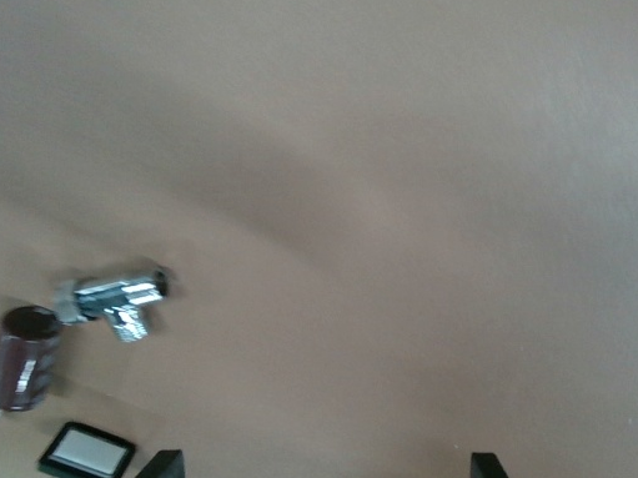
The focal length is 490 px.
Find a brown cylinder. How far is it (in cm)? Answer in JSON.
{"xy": [23, 356], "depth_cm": 26.9}
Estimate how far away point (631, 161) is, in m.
0.23
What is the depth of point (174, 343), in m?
0.29
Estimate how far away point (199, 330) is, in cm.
28.9
